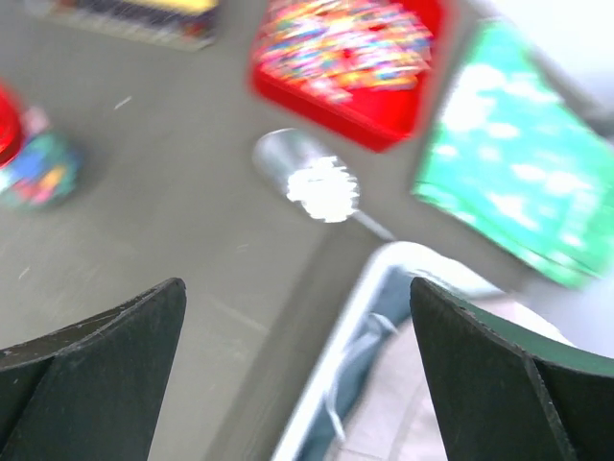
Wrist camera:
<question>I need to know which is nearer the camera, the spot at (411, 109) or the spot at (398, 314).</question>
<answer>spot at (398, 314)</answer>
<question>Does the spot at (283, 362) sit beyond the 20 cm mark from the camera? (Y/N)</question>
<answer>Y.</answer>
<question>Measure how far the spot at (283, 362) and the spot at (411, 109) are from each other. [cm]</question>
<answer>31.2</answer>
